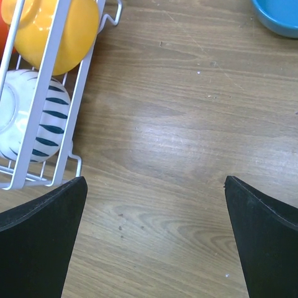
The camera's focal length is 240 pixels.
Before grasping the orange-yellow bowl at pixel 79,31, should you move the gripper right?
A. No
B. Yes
A. No
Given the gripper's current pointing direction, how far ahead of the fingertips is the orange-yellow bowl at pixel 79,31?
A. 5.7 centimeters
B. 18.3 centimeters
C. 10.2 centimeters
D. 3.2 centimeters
B. 18.3 centimeters
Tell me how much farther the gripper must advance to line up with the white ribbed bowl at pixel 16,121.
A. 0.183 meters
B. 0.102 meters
B. 0.102 meters
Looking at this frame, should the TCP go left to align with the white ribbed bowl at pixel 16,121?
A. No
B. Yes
B. Yes
